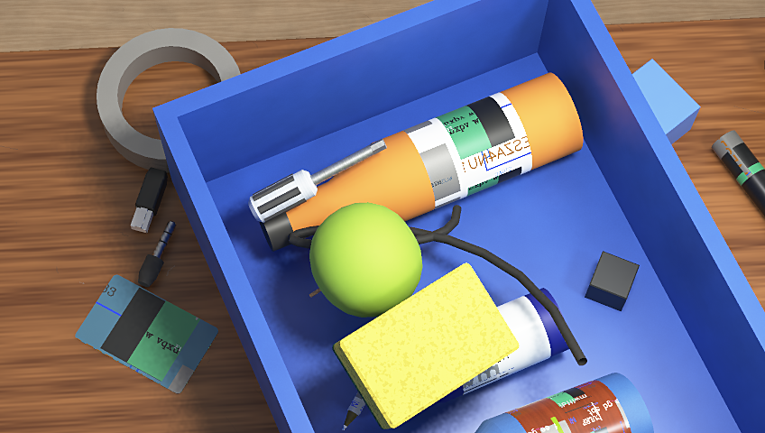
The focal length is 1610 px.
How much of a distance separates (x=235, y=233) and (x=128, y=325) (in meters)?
0.100

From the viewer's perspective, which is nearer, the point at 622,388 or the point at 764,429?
the point at 622,388

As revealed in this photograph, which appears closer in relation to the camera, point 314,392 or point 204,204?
point 204,204

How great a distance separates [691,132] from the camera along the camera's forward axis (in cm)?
118.4

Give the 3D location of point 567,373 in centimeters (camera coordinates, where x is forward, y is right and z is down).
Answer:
(111.0, 12.8, 10.9)

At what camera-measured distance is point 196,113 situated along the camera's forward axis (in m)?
1.057

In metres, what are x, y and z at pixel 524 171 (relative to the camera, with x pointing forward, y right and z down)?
(1.137, 0.101, -0.032)

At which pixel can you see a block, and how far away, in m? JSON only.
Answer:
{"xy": [612, 280], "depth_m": 1.107}

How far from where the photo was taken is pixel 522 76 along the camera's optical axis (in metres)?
1.196

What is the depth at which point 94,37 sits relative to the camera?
2201 mm

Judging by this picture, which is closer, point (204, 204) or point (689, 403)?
point (204, 204)

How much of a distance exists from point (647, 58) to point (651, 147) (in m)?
0.177

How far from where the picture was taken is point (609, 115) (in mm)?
1103

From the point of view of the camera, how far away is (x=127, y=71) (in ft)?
3.855

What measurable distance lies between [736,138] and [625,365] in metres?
0.188

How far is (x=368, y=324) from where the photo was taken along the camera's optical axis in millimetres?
994

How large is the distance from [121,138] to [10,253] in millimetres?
113

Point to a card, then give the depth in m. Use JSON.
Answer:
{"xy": [147, 334], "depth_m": 1.118}

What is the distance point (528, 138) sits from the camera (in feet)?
3.665
